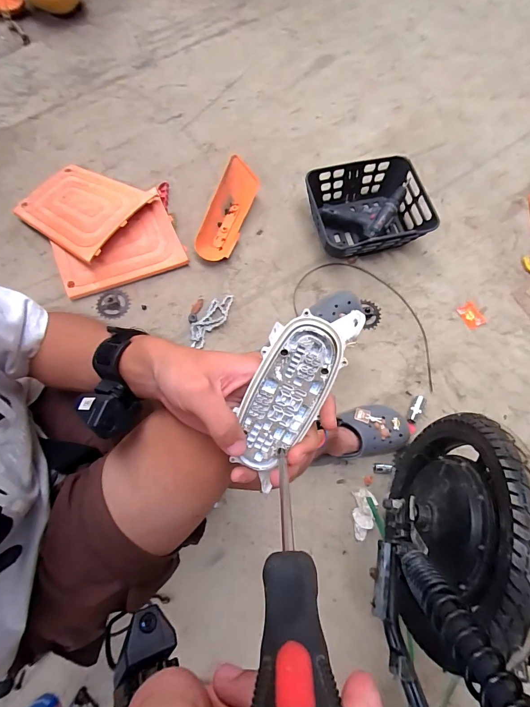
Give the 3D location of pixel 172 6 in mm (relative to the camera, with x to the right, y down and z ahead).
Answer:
(-371, -1390, 1345)

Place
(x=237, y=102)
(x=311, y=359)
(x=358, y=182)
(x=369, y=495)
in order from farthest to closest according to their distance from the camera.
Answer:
1. (x=237, y=102)
2. (x=358, y=182)
3. (x=369, y=495)
4. (x=311, y=359)

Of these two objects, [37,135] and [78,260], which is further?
[37,135]

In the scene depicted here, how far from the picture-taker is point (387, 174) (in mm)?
1003

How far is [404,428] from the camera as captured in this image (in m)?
0.822

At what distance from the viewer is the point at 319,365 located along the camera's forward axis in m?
0.233

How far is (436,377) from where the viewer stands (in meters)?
0.891

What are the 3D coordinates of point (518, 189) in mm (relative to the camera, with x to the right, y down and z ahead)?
(816, -529, 1090)

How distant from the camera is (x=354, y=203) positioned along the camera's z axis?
1.038 m

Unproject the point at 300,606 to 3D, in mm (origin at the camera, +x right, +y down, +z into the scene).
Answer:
(13, 95, 129)

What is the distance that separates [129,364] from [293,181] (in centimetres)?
97.6

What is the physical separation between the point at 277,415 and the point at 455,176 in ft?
4.143

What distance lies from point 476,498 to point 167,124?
52.76 inches

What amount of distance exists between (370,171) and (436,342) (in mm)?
530

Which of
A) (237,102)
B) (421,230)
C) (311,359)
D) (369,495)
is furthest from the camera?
(237,102)

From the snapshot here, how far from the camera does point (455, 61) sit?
1285 millimetres

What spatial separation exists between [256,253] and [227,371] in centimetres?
80.2

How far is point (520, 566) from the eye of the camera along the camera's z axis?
417 mm

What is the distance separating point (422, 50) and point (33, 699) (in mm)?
2185

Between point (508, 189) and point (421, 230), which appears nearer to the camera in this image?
point (421, 230)

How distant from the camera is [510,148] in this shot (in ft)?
3.739

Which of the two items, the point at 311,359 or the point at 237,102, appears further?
the point at 237,102

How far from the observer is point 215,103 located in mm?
1136
